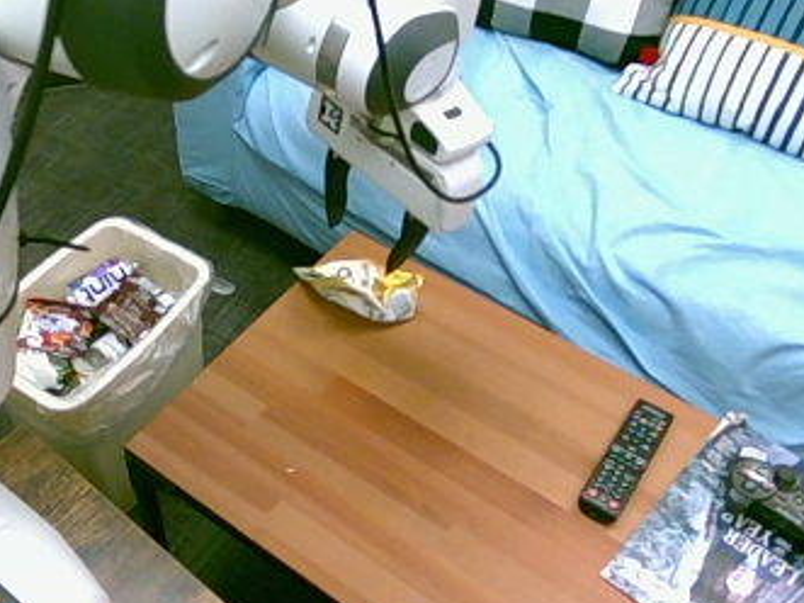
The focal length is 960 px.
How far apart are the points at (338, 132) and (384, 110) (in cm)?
19.5
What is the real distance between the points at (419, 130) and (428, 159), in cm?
2.9
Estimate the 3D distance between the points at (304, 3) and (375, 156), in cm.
21.1
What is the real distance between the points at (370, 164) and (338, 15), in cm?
22.0
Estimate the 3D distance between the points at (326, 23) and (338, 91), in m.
0.051
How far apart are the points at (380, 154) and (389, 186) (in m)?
0.031
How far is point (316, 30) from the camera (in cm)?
71.1
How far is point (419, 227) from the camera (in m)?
0.904
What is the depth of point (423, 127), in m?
0.805
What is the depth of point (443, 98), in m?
0.819
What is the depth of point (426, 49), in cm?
70.3
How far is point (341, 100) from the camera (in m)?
0.735
